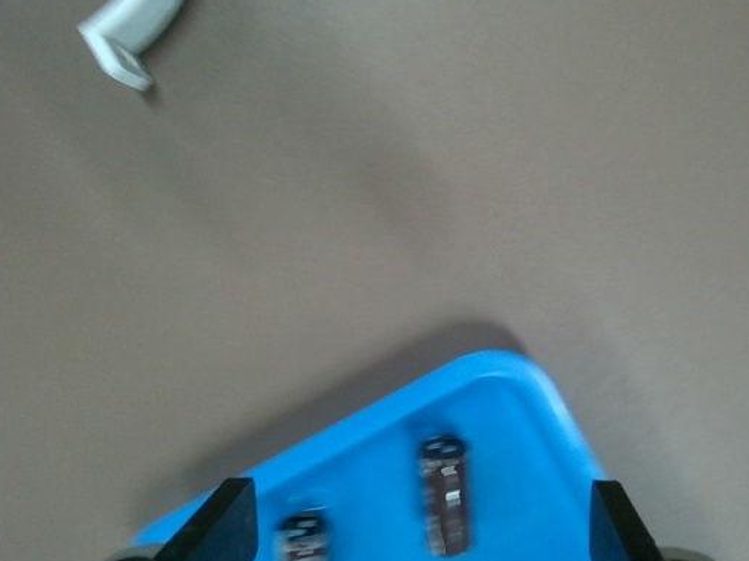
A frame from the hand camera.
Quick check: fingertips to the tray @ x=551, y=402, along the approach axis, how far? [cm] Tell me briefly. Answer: Something like 13 cm.
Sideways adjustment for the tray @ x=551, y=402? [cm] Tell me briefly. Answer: For the tray @ x=551, y=402: 6 cm to the right.
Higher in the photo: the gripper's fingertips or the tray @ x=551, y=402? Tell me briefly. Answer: In the photo, the tray @ x=551, y=402 appears higher than the gripper's fingertips.
